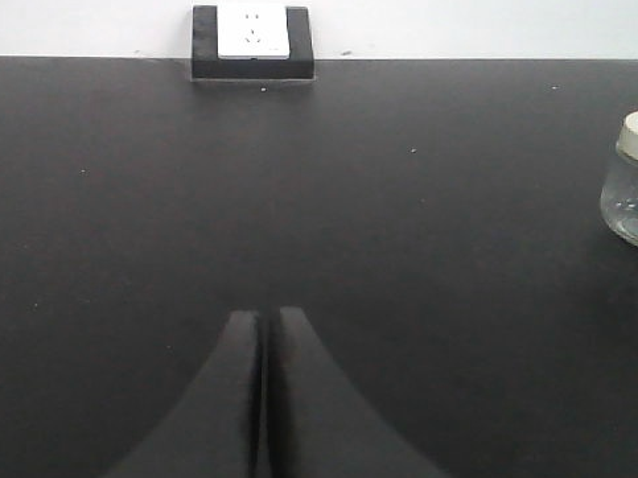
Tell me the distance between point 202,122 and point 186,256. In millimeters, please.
~245mm
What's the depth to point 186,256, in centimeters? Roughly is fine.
~43cm
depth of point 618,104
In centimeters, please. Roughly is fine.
~75cm
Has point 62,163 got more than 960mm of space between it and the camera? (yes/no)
No
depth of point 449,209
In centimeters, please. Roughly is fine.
~51cm
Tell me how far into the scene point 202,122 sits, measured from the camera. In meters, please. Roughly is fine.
~0.63m
